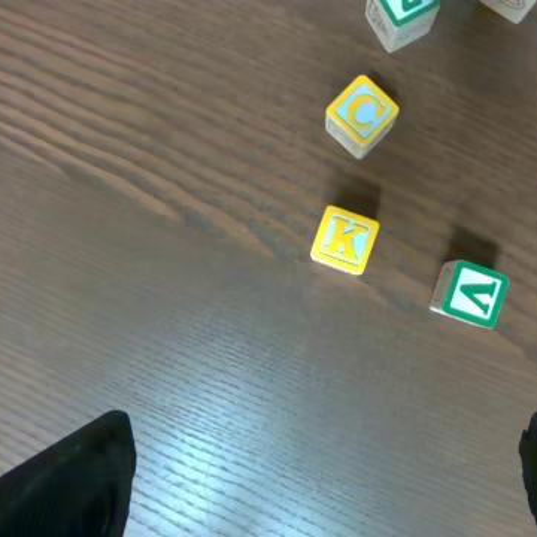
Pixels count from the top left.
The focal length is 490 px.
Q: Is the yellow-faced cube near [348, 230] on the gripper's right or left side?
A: Right.
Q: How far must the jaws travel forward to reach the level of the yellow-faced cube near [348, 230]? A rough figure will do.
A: 17 cm.
